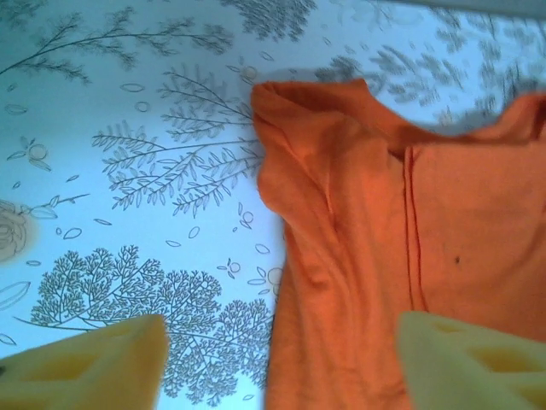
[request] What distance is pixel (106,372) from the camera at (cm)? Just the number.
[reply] 6.3
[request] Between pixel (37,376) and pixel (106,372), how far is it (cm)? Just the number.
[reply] 1.3
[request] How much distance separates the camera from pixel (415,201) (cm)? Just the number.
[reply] 19.8
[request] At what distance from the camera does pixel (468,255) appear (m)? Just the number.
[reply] 0.211
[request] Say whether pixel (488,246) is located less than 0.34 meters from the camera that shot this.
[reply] yes
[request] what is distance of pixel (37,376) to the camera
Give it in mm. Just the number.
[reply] 63
